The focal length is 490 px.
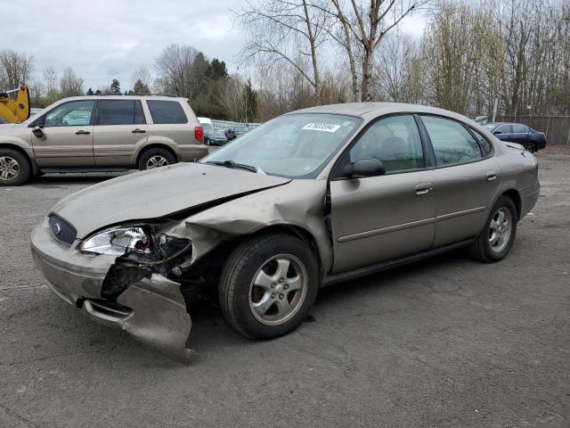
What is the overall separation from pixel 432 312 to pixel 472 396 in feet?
3.72

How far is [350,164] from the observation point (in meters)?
3.53

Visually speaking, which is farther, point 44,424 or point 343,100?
point 343,100

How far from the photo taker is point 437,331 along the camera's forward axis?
3.38m

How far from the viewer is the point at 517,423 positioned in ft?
7.83

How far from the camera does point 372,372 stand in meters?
2.83

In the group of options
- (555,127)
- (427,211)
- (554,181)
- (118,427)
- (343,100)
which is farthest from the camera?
(343,100)

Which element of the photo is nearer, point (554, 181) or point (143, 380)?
point (143, 380)

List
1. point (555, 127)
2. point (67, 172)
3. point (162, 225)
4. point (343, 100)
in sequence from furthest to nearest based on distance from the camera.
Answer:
1. point (343, 100)
2. point (555, 127)
3. point (67, 172)
4. point (162, 225)

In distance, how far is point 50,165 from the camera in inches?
376

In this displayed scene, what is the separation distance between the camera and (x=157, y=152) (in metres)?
9.86

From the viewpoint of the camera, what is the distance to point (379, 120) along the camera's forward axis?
3.93 metres

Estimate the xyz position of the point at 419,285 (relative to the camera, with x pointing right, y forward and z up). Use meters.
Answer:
(1.18, 4.28, -0.63)

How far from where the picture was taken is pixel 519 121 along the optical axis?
33.0 m

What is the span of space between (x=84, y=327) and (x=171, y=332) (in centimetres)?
91

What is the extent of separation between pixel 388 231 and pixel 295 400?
1.65m

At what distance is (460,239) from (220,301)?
252cm

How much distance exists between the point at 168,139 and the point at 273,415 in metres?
8.11

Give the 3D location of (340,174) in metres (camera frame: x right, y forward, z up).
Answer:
(0.40, 3.50, 0.29)

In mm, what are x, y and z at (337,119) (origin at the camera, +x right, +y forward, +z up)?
(425, 3969, 774)

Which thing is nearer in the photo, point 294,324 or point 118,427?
point 118,427

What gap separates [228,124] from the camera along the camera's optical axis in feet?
168

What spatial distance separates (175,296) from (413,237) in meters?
2.07
